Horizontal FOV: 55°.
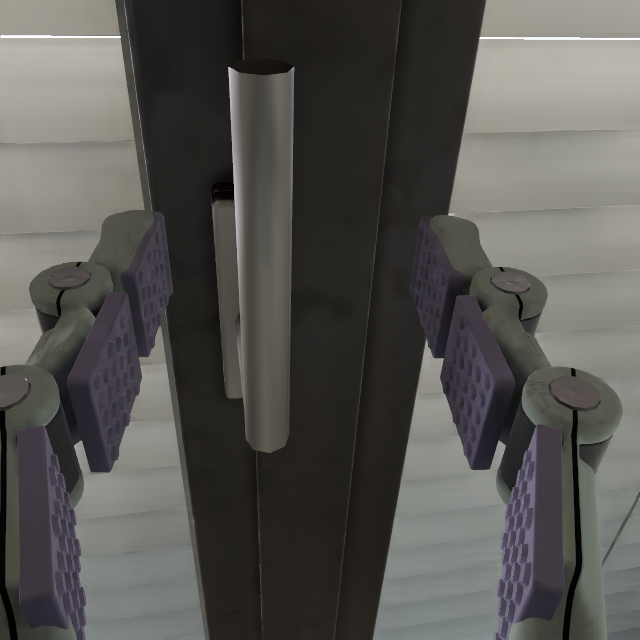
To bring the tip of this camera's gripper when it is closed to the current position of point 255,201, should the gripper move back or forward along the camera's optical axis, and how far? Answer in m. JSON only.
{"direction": "forward", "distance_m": 0.024}

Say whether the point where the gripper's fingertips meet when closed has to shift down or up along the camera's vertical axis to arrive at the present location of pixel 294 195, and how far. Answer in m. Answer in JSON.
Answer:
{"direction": "up", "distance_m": 0.041}

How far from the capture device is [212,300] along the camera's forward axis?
27.3 centimetres

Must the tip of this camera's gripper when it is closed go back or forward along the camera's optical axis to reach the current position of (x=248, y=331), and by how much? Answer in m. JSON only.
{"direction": "forward", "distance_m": 0.051}

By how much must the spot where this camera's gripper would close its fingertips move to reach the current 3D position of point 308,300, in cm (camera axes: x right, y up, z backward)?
(0.1, 0.1, -12.7)

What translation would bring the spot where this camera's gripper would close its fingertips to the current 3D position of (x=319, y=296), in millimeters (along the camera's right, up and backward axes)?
(6, 3, -127)

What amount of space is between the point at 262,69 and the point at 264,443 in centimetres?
12.6

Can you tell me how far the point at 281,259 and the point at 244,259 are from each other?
0.01 m

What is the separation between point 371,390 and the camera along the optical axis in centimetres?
32.4

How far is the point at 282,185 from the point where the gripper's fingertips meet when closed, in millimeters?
37

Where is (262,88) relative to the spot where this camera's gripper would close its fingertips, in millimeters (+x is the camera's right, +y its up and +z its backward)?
(-8, 48, -6)

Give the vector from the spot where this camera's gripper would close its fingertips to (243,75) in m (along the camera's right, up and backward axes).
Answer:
(-0.012, 0.051, -0.005)

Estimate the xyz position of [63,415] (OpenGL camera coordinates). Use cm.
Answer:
(-4.1, -1.5, -9.7)

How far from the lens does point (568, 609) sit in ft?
0.24

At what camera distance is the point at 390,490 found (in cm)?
37.7

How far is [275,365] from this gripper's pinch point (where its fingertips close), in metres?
0.06

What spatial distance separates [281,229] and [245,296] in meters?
0.03

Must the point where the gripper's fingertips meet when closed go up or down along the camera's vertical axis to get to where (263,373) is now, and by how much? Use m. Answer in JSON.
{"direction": "down", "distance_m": 0.024}

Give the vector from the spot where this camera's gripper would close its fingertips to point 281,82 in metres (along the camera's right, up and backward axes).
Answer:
(-0.003, 0.050, -0.008)

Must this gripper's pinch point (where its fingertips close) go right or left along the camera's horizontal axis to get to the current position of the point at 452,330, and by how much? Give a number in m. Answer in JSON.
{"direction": "right", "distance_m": 0.033}
